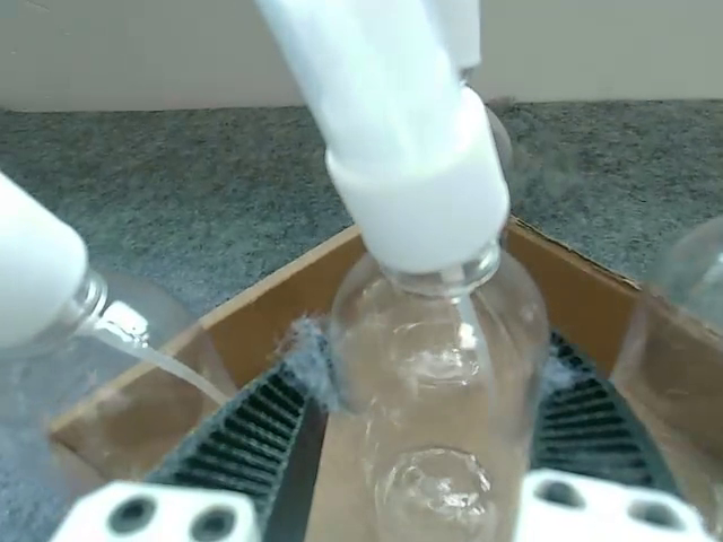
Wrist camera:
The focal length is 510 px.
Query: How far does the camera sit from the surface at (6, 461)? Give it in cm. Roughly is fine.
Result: 18 centimetres from the camera.
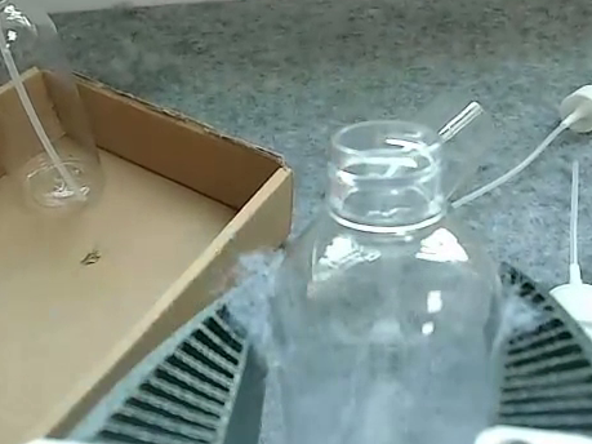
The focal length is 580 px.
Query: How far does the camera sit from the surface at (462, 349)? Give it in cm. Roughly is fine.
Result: 11 centimetres from the camera.
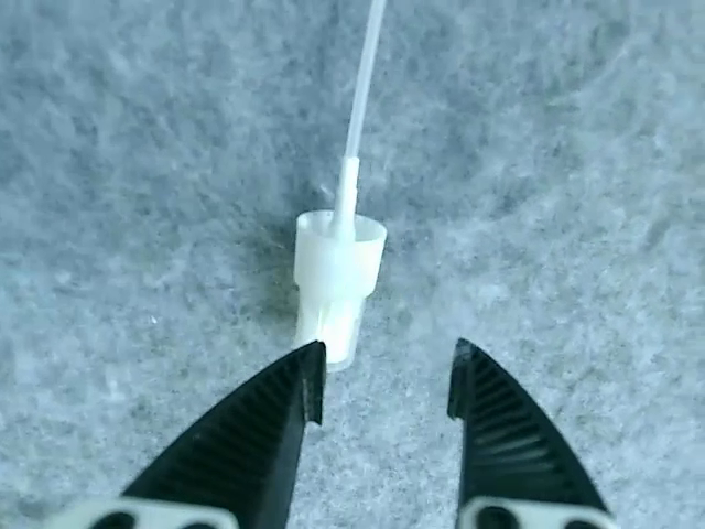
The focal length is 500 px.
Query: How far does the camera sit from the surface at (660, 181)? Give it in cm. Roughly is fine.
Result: 17 centimetres from the camera.
